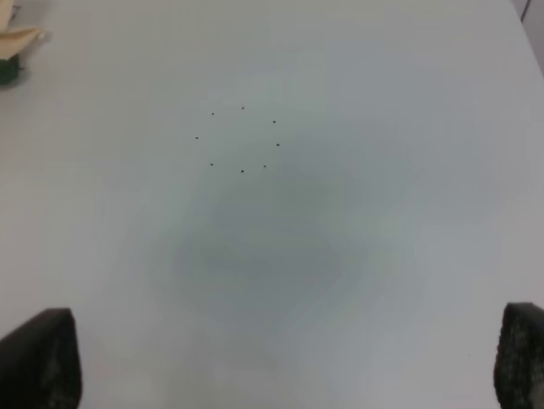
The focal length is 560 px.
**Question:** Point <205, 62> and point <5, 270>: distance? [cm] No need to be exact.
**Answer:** Approx. 29 cm.

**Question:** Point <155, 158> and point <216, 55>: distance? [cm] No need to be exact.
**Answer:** Approx. 16 cm.

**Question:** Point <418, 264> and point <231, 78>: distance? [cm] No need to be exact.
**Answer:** Approx. 27 cm.

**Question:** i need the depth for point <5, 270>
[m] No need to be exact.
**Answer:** Approx. 0.40 m.

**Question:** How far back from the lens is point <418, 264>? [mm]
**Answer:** Approx. 426 mm.

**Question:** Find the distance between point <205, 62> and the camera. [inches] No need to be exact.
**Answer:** Approx. 23 in.

